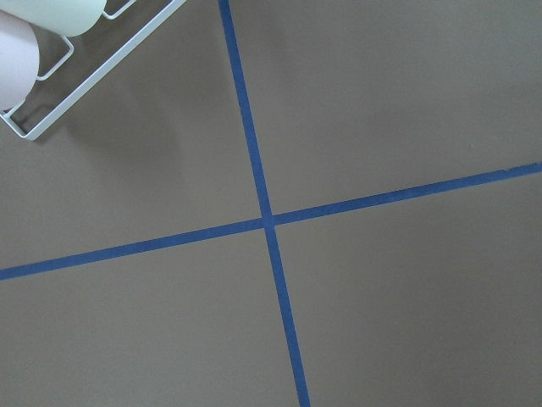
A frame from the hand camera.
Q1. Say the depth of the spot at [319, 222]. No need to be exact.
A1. 38 cm

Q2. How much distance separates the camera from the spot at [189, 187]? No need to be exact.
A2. 38 cm

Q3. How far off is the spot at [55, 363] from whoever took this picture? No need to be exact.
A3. 37 cm

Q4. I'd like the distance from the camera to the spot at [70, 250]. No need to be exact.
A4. 37 cm

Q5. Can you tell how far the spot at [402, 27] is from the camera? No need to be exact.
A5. 38 cm

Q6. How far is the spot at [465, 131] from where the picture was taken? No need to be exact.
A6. 38 cm

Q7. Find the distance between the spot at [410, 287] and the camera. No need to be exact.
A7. 38 cm

